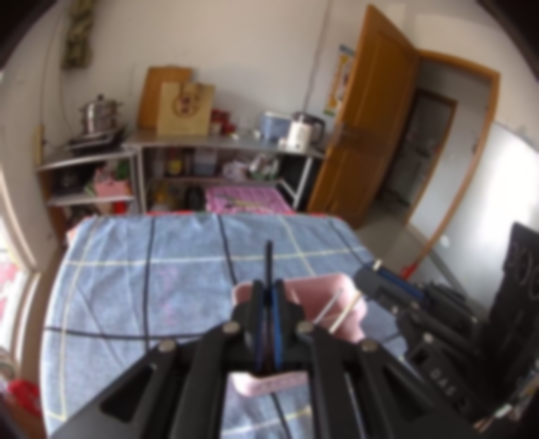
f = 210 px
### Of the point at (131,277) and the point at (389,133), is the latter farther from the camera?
Yes

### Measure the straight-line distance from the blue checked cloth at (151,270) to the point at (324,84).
5.7 ft

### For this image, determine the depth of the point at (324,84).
4.3 ft

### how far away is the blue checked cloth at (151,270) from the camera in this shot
1.1 ft

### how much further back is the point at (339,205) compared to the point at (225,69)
1.9 ft

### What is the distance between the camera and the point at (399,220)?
8.7 ft

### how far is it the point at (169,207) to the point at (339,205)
4.3 ft

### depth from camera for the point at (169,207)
4.4 ft

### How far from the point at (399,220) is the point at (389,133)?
5.7 ft

